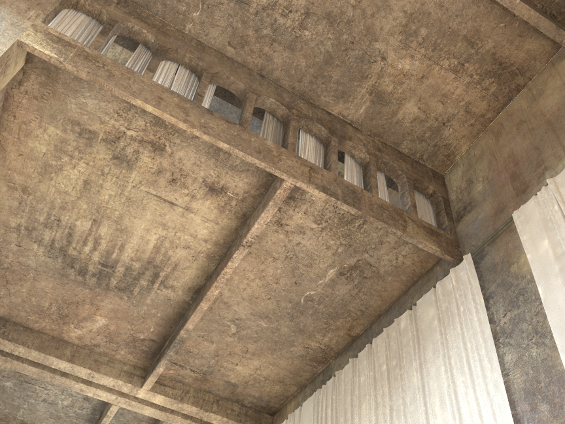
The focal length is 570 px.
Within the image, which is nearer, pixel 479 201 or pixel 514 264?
pixel 514 264

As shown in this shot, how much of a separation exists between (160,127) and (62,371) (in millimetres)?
7356

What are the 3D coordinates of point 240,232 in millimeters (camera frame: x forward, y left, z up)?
(10848, 783, -394)

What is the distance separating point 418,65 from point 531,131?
7.77ft

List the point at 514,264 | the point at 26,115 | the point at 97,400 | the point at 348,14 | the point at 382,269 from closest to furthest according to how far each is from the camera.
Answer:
the point at 514,264
the point at 26,115
the point at 348,14
the point at 382,269
the point at 97,400

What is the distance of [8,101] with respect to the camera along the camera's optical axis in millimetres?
9577

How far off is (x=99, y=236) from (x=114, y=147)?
2.17m

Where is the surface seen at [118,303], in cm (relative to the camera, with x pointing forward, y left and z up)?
(1250, 363, -203)

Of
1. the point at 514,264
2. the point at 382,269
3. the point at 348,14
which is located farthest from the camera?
the point at 382,269

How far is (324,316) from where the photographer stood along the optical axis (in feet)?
40.3

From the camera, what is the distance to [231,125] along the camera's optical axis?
9.58 metres

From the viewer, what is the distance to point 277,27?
10.8 meters

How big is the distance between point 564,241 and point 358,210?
3159 millimetres

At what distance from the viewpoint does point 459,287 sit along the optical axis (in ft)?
32.3

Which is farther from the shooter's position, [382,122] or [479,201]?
[382,122]

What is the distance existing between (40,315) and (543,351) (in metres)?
10.5

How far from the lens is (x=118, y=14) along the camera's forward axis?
33.4 feet

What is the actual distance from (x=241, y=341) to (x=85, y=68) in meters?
6.97

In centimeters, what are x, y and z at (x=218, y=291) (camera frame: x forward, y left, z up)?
(1124, 126, -157)

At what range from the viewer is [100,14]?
400 inches

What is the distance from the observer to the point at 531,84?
11.0 meters

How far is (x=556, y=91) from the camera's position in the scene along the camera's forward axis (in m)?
10.2
